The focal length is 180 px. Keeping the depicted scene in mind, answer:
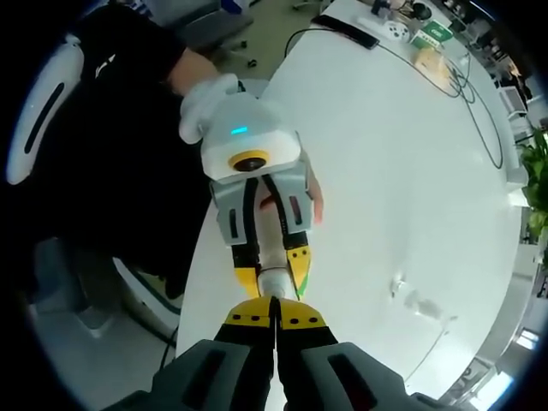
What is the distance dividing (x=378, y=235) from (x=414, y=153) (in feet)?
0.540

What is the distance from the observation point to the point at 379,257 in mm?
239

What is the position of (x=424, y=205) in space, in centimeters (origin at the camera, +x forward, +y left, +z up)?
(24.2, -24.6, 1.0)

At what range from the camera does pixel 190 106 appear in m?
0.096

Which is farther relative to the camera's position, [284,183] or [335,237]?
[335,237]

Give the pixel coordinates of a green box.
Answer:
[437,34]

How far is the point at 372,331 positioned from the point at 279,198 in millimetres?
282

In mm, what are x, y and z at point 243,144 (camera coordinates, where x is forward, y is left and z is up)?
(98, 21, 39)

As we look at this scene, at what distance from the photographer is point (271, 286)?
0.145m

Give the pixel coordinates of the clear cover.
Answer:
[417,300]

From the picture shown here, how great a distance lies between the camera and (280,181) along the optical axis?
0.161 metres

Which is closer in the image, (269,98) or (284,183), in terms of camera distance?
(284,183)

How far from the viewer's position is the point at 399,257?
0.239m

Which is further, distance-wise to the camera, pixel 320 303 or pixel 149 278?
pixel 149 278

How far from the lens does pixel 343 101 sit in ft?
0.806

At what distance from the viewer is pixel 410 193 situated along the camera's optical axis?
242 millimetres

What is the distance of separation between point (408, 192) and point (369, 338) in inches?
10.26

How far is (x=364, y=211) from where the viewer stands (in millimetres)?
241

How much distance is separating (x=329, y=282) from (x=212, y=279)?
0.164m
